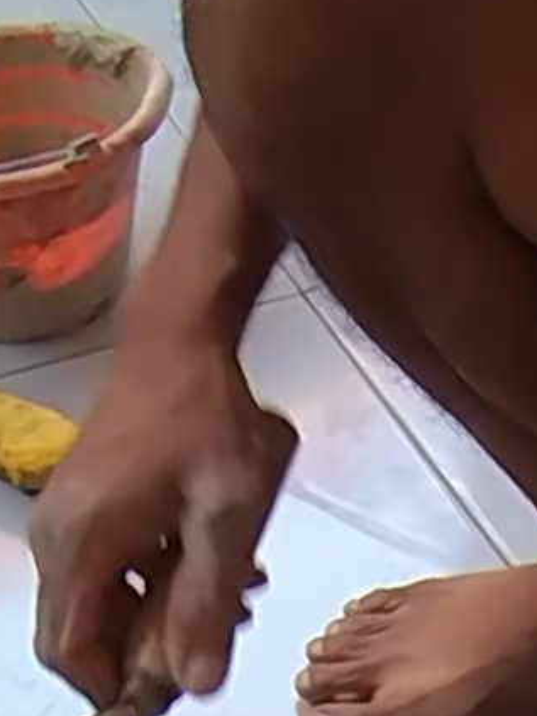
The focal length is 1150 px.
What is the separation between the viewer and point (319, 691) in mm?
577

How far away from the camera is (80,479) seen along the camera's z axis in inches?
15.04

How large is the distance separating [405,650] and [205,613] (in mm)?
233

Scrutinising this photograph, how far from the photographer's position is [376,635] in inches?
23.53

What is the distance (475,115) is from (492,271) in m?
0.057

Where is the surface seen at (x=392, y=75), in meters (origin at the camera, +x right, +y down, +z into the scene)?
(0.029, -0.068, 0.291)

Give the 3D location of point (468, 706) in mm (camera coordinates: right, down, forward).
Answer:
(95, 167, 551)

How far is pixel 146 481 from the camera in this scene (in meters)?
0.376

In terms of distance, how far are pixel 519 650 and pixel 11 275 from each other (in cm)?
40.9

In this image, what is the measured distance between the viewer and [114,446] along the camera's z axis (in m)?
0.388

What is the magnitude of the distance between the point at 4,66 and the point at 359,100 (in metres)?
0.629

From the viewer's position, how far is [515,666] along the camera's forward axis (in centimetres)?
55.2

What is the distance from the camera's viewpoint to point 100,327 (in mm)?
824

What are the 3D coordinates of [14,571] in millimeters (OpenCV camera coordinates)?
(-152, 128, 672)

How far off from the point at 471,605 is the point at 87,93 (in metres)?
0.495

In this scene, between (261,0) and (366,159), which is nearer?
(261,0)

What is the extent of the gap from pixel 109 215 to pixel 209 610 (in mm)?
445

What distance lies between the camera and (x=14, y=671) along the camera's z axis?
1.982ft

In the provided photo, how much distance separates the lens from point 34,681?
60.0cm
